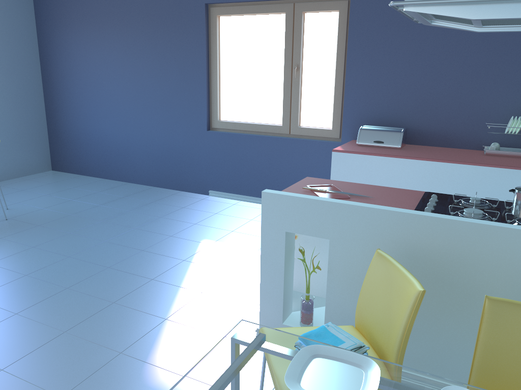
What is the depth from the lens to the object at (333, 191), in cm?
230.1
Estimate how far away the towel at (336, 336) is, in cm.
159.5
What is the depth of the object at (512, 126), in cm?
339.3
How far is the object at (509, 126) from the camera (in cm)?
340.2
